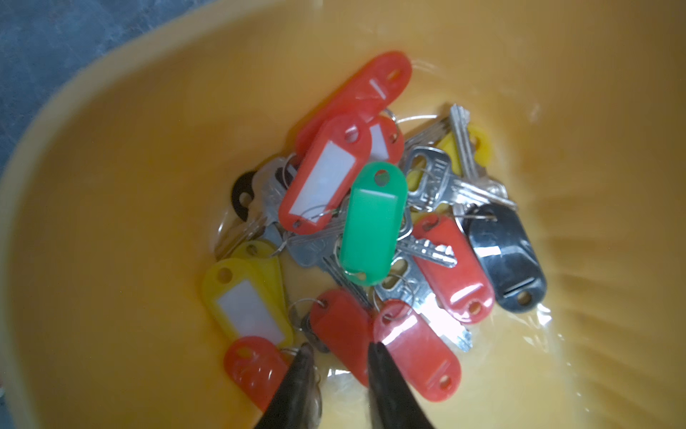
What's the camera's distance to the green tag at (x=371, y=222)? Somewhere near 97mm.
how far away is the red tag at (x=339, y=323) from the camera in this shot Its depth is about 102mm.
Determine the distance from the keys at (x=430, y=178) to the red tag at (x=339, y=323). ~69mm
depth from camera for the surface at (x=421, y=76) About 86mm.
What's the range from the camera to the surface at (x=500, y=110)? 95mm, roughly.
Need depth of the keys at (x=430, y=178) from the camera. Somewhere near 102mm.
Any idea how far the green tag at (x=371, y=222) is from the surface at (x=573, y=246)? approx 80mm
